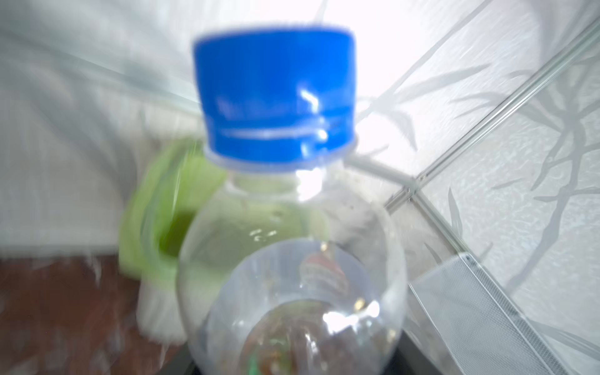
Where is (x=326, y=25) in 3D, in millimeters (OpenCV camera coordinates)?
(44, -236, 330)

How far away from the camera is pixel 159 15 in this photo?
0.857 ft

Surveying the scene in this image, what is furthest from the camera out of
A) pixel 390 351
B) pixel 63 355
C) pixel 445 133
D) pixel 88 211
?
pixel 445 133

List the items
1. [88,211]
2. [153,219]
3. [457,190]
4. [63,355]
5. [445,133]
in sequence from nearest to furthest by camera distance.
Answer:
1. [153,219]
2. [63,355]
3. [88,211]
4. [445,133]
5. [457,190]

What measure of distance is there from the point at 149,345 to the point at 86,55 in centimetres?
44.8

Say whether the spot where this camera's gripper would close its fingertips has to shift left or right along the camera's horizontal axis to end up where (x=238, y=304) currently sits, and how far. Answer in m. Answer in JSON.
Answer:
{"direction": "left", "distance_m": 0.017}

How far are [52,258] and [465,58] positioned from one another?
0.907 metres

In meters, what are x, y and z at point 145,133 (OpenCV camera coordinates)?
(-0.262, -0.085, 0.360)

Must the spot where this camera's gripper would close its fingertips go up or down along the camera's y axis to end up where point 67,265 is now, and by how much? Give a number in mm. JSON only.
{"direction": "down", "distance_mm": 87}

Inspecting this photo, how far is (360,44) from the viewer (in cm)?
36.8

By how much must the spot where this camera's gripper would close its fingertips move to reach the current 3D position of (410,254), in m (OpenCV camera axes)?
(0.414, 0.186, 0.689)

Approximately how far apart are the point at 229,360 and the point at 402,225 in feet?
2.856

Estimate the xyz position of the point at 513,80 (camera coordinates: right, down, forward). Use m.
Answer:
(0.574, -0.265, 0.562)

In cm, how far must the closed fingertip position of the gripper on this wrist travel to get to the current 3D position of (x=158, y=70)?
35.1

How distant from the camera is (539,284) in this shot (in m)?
0.539

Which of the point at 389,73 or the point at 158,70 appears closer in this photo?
the point at 158,70

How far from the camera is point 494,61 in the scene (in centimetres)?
49.2

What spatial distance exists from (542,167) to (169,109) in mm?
893

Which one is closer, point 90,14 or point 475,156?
point 90,14

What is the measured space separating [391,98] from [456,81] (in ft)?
0.579

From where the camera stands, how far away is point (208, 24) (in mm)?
283

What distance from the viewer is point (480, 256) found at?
63.3cm

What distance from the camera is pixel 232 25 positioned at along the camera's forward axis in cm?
29.3

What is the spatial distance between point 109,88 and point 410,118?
611 millimetres

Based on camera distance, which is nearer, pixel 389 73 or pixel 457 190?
pixel 389 73

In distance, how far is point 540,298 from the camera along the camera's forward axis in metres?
0.534

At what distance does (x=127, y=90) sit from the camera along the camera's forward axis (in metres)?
0.306
